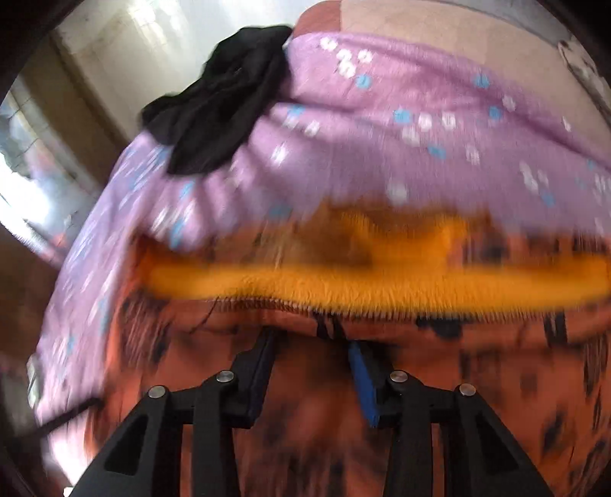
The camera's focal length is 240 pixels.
Q1. Pixel (246, 140) is further than pixel (209, 224) by how much?
A1. 46 millimeters

Q2. Distance of pixel (209, 224) relative to pixel (246, 140)?
A2. 134 millimeters

Q3. Camera distance of pixel (269, 228)?
A3. 190 millimeters

Q4. Range to pixel (193, 372)?
A4. 129 millimeters

Q5. does pixel (221, 261) sit closer to the lens than pixel (117, 220) does
Answer yes or no.
A5. yes

Q6. Where along the depth axis is pixel (315, 325), counting from the camera?
A6. 122 millimeters

